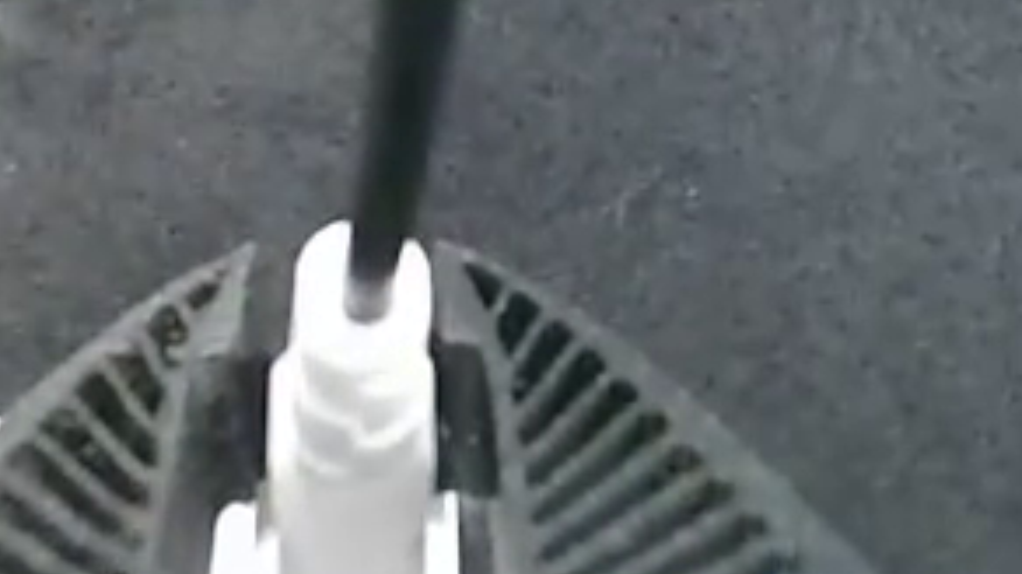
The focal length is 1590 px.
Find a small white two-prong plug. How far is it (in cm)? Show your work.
Pixel: (344, 512)
Edges: (268, 451), (436, 462)
Size in pixels = √((436 − 268)² + (462 − 451)²) = 168 px
Real size ≈ 1.2 cm
Depth = focal length × real size ÷ size in pixels = 1590 × 1.2 ÷ 168 = 11.4 cm
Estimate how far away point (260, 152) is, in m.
0.161
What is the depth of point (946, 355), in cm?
15.8
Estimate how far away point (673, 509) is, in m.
0.095
